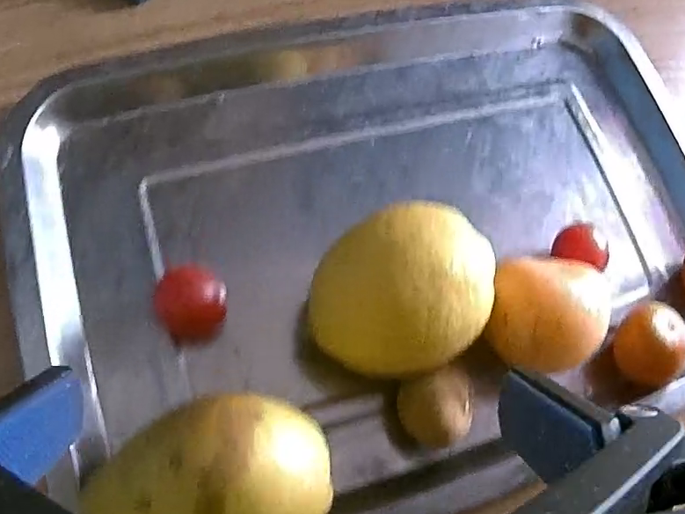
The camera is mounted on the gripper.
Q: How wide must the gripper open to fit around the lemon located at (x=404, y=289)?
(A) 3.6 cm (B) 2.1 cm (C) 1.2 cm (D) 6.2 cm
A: (D)
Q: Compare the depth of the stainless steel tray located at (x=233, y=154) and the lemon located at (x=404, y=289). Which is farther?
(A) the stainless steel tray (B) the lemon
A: (A)
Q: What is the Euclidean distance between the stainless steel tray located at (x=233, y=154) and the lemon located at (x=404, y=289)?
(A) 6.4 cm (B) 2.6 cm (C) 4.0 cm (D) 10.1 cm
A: (D)
